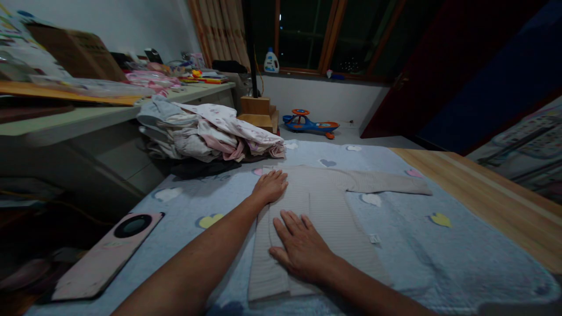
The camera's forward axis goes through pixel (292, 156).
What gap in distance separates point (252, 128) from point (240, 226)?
399mm

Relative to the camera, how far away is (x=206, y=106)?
0.453 metres

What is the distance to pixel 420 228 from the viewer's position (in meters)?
0.340

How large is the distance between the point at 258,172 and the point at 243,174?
0.053 m

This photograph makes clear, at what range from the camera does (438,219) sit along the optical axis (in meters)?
0.369

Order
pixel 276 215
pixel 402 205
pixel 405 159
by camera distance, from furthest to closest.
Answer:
pixel 405 159
pixel 402 205
pixel 276 215

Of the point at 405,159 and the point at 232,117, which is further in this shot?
the point at 405,159

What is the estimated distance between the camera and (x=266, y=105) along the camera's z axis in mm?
916

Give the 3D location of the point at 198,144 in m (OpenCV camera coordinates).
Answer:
(-0.245, -0.040, 0.356)

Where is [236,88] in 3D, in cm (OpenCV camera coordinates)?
(-49.5, -79.1, 120.7)

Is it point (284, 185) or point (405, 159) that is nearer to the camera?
point (284, 185)

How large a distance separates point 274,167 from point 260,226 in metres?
0.258

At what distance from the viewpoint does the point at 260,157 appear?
22.10 inches

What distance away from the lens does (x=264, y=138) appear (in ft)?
1.673

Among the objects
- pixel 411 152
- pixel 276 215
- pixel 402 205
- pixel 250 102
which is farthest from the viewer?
pixel 250 102

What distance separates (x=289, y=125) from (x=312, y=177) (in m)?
1.618

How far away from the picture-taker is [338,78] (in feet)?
6.116

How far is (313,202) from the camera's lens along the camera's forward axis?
40.3 cm

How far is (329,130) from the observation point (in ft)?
6.568

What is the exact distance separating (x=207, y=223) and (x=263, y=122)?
0.702 meters

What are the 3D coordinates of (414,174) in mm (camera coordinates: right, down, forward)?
(486, 97, 543)

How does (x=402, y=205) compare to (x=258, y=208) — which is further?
(x=402, y=205)

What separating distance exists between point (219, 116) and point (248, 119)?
48.4 centimetres
